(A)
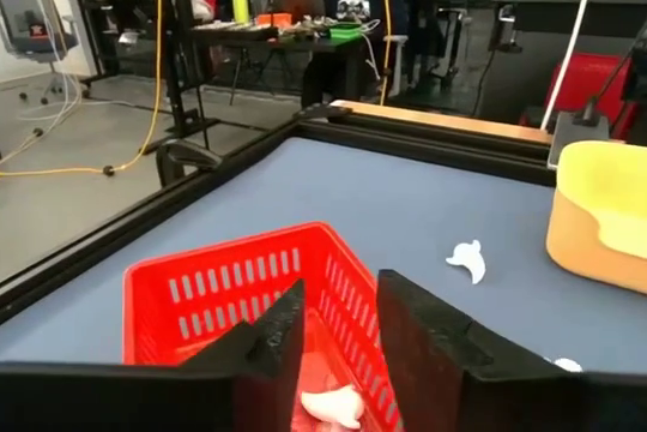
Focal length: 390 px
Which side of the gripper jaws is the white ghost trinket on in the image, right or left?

Right.

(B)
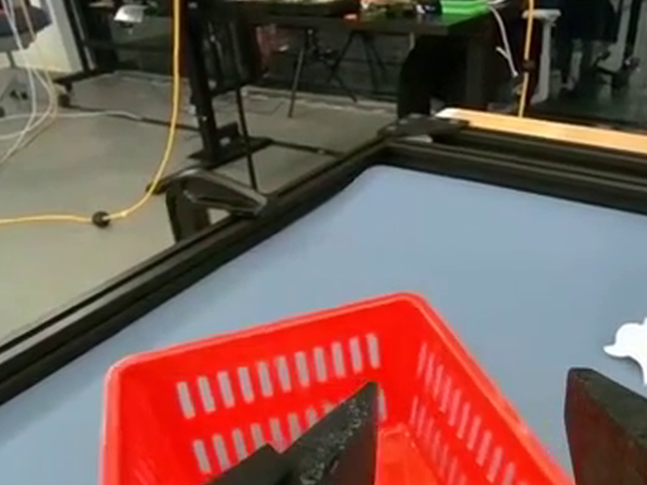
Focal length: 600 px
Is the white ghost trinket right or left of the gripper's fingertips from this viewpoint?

Right.

